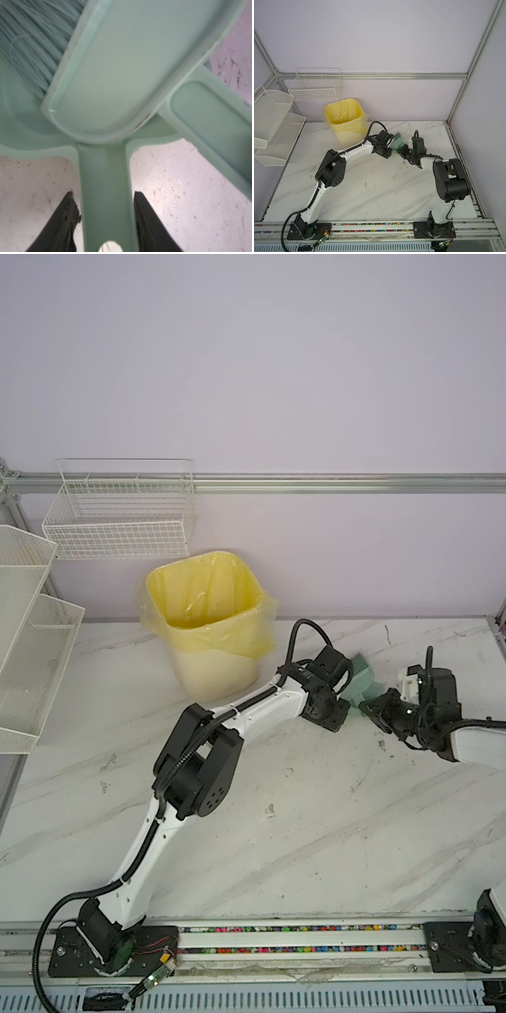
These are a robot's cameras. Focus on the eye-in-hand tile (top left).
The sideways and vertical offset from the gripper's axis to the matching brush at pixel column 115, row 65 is 5 millimetres right and 76 millimetres up.
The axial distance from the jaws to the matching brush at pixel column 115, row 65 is 10 millimetres.
